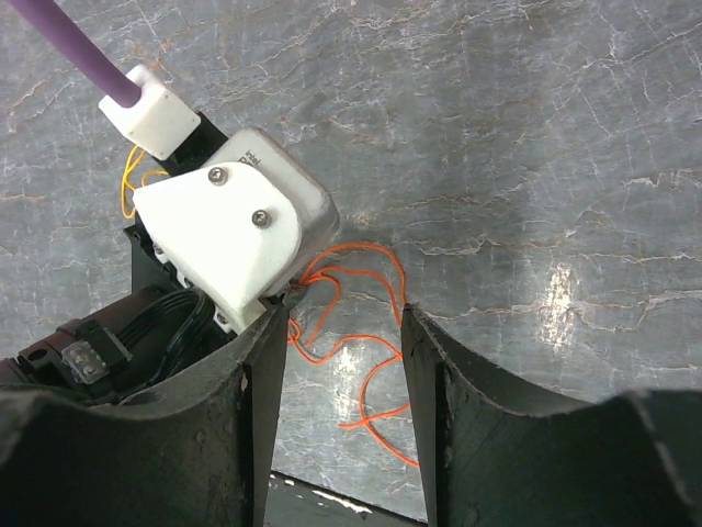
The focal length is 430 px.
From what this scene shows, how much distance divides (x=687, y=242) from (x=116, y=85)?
25.9 centimetres

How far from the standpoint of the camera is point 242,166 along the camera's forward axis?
0.412ft

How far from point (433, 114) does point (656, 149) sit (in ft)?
0.39

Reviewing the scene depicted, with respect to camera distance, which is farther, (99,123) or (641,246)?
(99,123)

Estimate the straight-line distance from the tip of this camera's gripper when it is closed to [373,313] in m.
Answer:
0.13

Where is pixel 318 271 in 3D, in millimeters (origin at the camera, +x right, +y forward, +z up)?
(-21, 293, -5)

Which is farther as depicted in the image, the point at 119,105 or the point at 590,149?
the point at 590,149

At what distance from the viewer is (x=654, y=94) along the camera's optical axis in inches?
8.61

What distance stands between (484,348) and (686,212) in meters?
0.13

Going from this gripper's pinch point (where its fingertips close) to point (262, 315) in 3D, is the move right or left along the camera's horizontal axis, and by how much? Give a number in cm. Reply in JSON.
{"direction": "left", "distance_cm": 2.4}

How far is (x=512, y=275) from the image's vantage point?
249mm

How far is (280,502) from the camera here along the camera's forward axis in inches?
12.40

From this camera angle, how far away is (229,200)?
125mm

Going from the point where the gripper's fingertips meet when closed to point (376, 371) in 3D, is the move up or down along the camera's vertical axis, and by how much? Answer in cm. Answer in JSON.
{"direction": "down", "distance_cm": 5.2}

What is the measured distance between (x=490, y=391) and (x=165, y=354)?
13.6 cm

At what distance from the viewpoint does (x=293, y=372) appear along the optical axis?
0.30 metres

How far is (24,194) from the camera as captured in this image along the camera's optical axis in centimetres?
40.0

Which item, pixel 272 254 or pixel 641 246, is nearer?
pixel 272 254

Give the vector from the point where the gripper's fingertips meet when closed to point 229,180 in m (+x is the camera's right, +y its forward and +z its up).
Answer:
(-0.033, -0.024, 0.043)

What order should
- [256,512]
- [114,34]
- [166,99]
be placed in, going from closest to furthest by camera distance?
[256,512] → [166,99] → [114,34]

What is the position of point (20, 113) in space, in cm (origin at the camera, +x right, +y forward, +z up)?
(-30.7, 39.6, 14.0)

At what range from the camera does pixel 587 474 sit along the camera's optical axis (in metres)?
0.04

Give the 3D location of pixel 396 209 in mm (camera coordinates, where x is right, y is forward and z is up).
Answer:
(30, 271, 35)

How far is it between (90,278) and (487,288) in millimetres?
332

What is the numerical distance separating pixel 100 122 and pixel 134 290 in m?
0.23

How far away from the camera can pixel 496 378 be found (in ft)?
0.28

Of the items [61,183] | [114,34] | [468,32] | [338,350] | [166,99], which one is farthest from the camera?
[61,183]
